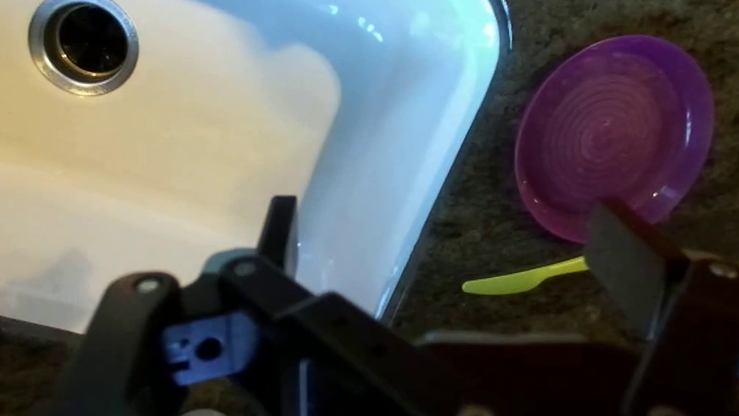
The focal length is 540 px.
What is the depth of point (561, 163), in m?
0.480
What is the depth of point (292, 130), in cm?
66.0
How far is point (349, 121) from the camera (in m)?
0.652
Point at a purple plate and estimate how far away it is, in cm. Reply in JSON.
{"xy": [615, 130], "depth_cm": 47.9}
